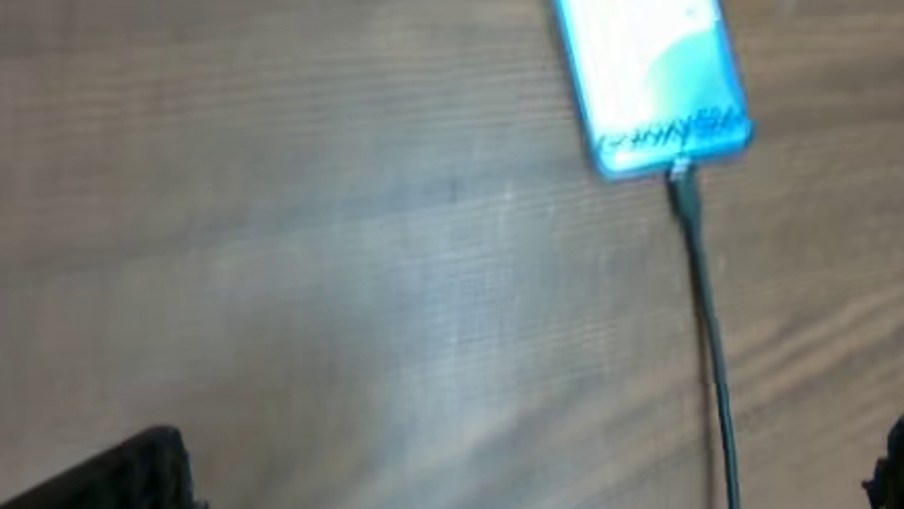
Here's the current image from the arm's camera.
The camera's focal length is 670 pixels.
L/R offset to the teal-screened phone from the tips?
0.051 m right

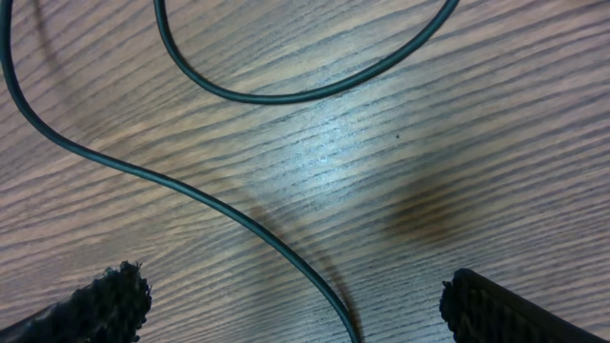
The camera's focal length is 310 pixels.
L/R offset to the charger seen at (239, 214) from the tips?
0.028 m left

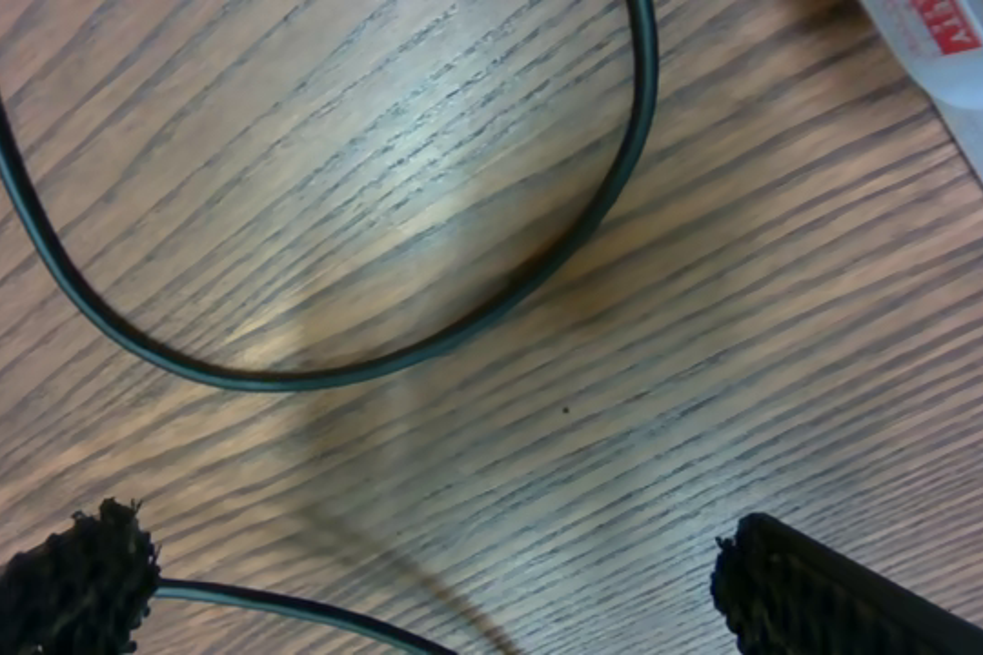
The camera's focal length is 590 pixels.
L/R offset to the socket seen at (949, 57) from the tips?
0.076 m right

